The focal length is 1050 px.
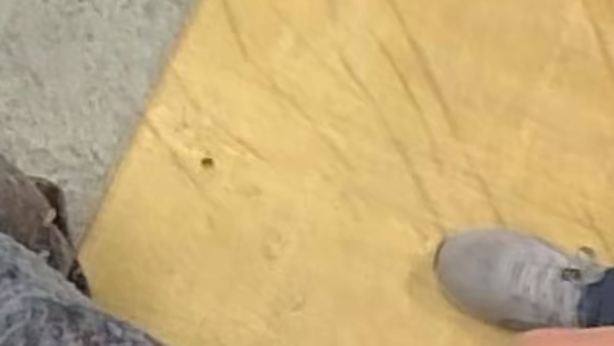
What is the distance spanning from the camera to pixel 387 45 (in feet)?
3.991

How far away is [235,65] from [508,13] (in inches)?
12.82

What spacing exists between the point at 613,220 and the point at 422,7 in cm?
32.5

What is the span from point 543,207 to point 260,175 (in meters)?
0.316

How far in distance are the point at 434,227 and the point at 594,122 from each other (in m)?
0.219

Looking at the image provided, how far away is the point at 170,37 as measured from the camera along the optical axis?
1.216 m

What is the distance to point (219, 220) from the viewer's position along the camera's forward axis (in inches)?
45.44

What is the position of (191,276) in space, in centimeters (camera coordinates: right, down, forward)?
(-12.6, 11.3, 113.9)

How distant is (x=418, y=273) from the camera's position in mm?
1162

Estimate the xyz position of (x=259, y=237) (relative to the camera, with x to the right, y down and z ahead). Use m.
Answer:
(-0.053, 0.072, 1.155)

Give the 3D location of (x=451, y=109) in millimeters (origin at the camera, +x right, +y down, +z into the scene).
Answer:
(164, -72, 1200)

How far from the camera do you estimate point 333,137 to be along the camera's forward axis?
1187 mm

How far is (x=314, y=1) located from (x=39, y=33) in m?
0.324

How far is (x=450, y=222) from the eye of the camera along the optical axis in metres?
1.177

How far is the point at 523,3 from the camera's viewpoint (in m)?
1.239

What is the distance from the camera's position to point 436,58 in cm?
121.7

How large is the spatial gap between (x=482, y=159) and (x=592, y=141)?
4.96 inches

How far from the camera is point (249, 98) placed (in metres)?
1.189
